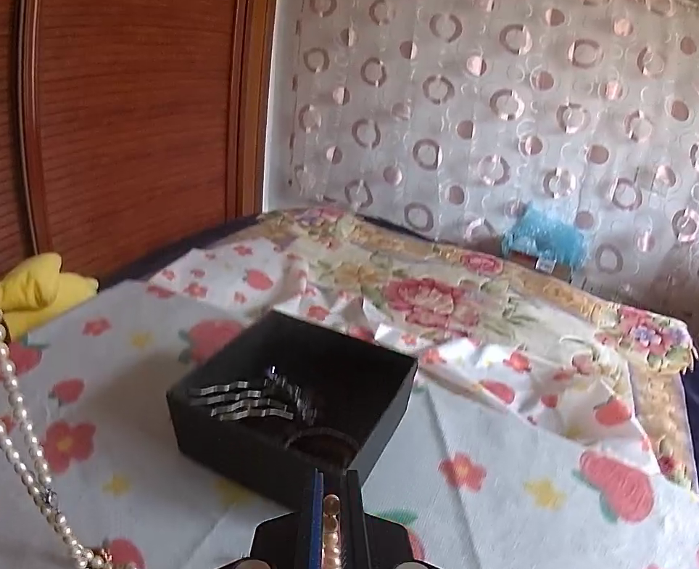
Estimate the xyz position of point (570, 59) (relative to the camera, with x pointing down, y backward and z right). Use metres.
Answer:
(-1.034, -1.610, 0.949)

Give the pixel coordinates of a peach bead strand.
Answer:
(331, 556)

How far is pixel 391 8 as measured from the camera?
72.51 inches

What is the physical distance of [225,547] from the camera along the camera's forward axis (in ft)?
0.720

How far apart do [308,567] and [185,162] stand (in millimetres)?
1282

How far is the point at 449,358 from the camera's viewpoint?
884mm

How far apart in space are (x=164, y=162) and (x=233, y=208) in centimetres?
36.6

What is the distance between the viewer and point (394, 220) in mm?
2238

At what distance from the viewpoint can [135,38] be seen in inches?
34.77

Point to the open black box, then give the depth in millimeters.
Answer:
(294, 396), 312 millimeters

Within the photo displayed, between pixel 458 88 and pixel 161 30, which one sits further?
pixel 458 88

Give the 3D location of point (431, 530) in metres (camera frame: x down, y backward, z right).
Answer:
(0.151, -0.245, 0.054)

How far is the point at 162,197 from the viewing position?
1.152 m

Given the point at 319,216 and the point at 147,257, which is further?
the point at 319,216

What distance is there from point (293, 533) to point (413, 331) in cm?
92.8

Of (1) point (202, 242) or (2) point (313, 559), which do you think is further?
(1) point (202, 242)

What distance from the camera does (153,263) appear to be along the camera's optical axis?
1.041 metres

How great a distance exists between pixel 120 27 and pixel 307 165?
1521 millimetres

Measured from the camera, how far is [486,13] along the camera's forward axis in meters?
1.683
